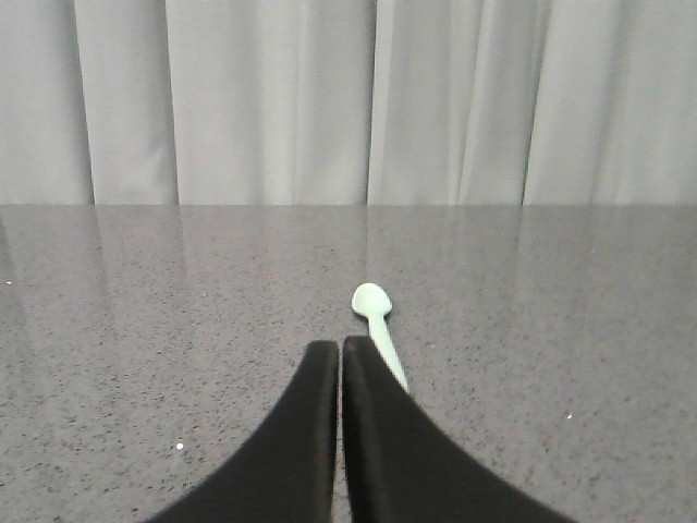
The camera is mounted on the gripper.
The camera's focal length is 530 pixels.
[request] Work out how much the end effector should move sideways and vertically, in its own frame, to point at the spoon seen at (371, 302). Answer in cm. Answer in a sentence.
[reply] To center the spoon seen at (371, 302) on the tool axis, the gripper moves 3.3 centimeters to the right and 13.8 centimeters down.
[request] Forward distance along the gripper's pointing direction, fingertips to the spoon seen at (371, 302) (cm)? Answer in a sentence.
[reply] The fingertips would draw level with the spoon seen at (371, 302) after a forward move of 29.3 centimeters.
